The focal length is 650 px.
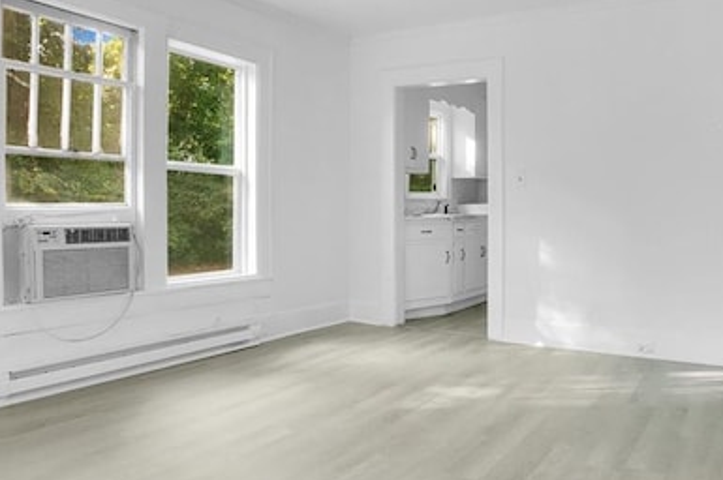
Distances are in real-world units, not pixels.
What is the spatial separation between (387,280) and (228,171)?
1.79 m

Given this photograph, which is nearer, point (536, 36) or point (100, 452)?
point (100, 452)

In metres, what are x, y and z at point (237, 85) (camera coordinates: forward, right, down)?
(5.20, -0.97, -1.24)

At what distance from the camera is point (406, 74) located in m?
5.76

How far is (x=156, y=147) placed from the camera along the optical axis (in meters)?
4.43

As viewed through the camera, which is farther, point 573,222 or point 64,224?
point 573,222

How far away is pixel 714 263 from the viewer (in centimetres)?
437

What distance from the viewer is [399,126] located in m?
5.93

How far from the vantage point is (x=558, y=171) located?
4.98m

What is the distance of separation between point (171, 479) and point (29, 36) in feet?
8.57

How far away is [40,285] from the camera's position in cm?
376

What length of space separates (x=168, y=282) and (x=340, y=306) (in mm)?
1915

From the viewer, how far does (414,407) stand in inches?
143

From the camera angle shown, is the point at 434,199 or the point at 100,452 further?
the point at 434,199

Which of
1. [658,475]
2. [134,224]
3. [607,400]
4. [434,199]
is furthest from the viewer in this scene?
[434,199]

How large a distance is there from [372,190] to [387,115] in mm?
707

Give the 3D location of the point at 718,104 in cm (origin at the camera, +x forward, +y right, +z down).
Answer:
(429, 249, -95)

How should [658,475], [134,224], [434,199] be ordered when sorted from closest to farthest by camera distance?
[658,475]
[134,224]
[434,199]

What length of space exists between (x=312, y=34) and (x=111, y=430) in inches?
144

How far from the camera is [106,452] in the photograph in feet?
10.0

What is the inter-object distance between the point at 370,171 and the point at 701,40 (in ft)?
9.79

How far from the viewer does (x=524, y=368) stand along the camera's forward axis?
14.5 feet

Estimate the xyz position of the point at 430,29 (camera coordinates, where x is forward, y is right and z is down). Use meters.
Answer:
(5.57, 0.61, -1.86)
